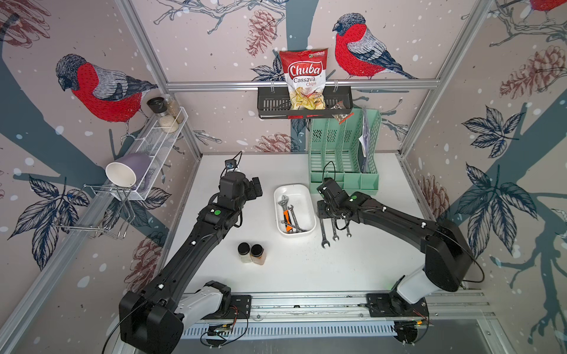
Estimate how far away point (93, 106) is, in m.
0.635
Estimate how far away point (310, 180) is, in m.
1.016
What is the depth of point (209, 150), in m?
1.260
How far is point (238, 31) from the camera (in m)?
0.817
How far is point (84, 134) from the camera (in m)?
0.614
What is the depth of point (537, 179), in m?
0.642
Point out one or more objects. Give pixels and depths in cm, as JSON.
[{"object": "red Chuba chips bag", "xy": [304, 70], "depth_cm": 81.9}, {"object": "clear glass jar", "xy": [173, 107], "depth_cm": 86.4}, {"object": "small snack packet", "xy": [340, 118], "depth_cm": 91.5}, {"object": "black lid white jar", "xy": [158, 105], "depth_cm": 79.2}, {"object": "black wire hanging basket", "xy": [273, 102], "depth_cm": 96.5}, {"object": "chrome wire cup rack", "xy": [106, 212], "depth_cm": 67.4}]
